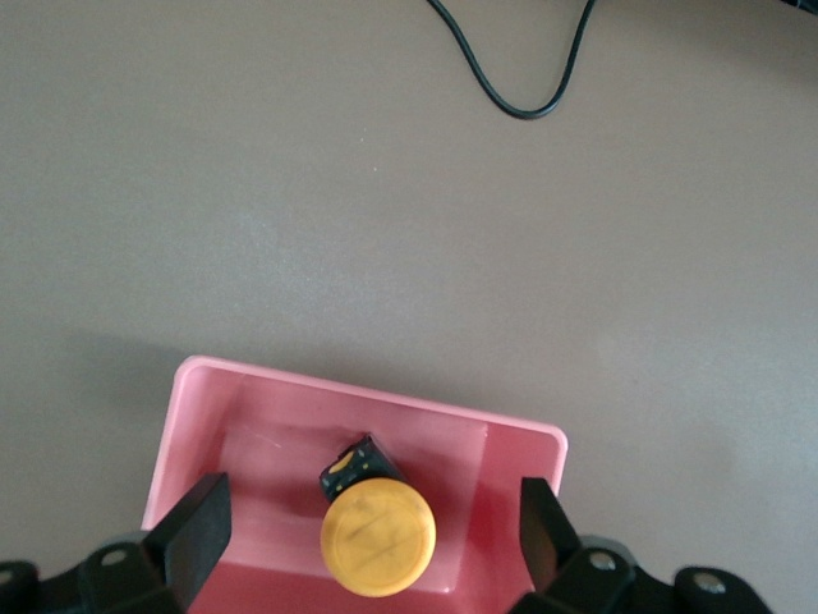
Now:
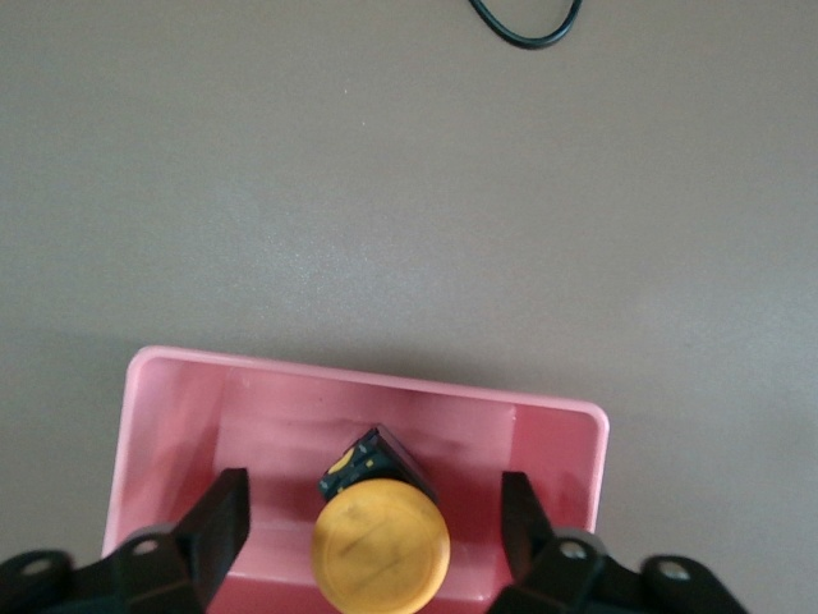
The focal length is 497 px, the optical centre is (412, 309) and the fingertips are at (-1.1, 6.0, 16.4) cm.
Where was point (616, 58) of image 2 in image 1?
[592, 134]
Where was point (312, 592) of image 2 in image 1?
[300, 579]
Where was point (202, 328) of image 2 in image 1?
[218, 337]
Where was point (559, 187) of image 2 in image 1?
[537, 239]
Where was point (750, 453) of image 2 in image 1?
[680, 476]
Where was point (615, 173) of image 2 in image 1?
[585, 231]
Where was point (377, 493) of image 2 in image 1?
[381, 489]
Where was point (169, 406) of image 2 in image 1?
[199, 407]
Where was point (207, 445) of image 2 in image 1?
[218, 443]
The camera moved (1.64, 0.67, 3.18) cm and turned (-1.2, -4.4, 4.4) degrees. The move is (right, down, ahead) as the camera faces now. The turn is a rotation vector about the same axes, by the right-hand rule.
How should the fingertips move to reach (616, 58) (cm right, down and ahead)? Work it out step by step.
Match in image 1: (592, 134)
Lens distortion: small
Without the rotation = (592, 134) rotated by (1.2, 4.4, -4.4) degrees = (623, 101)
Shift in y = 101 - 58 = 43 px
Pixels from centre = 101 - 309 = -208 px
Depth = (focal length × move down - pixels from centre × move ahead) / shift = (497 × 0.67 - (-208) × 3.18) / 43 = (332.99 - (-661.44)) / 43 = 994.43 / 43 = 23.1 cm
Right of the camera ≈ 9.6 cm
Down from the camera ≈ -11.8 cm
From the fingertips = (right, down, depth) - fingertips = (9.6, -11.8, 23.1) - (-1.1, 6.0, 16.4) = (10.7, -17.8, 6.7) cm
Between the fingers? no
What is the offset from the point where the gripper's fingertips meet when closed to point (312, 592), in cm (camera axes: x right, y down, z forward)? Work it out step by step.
Match in image 1: (300, 579)
Lens distortion: small
Without the rotation = (300, 579) rotated by (1.2, 4.4, -4.4) degrees = (360, 569)
Shift in x = 360 - 312 = 48 px
Pixels from centre = 360 - 412 = -52 px
Depth = (focal length × move right - pixels from centre × move ahead) / shift = (497 × 1.64 - (-52) × 3.18) / 48 = (815.08 - (-165.36)) / 48 = 980.44 / 48 = 20.4 cm
Right of the camera ≈ -4.1 cm
Down from the camera ≈ 11.8 cm
From the fingertips = (right, down, depth) - fingertips = (-4.1, 11.8, 20.4) - (-1.1, 6.0, 16.4) = (-3.0, 5.8, 4.0) cm
Between the fingers? no
